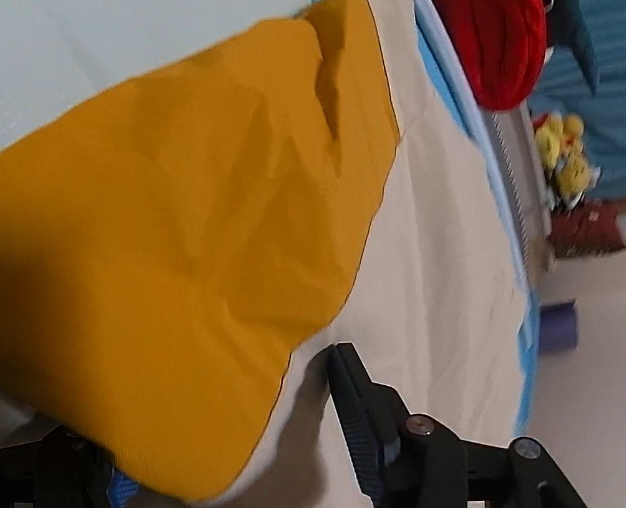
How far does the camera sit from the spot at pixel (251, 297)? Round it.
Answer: 11 centimetres.
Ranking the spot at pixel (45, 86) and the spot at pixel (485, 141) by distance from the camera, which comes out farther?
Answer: The spot at pixel (485, 141).
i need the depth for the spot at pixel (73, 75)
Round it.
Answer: 10 centimetres.
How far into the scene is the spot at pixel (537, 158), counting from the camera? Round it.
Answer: 125 centimetres.
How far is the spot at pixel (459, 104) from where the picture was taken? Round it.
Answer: 64 centimetres.
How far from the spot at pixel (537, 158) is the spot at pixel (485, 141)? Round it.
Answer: 69 centimetres.
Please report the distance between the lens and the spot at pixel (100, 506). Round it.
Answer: 6 centimetres.
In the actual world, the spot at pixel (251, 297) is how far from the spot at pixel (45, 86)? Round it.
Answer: 10 centimetres.
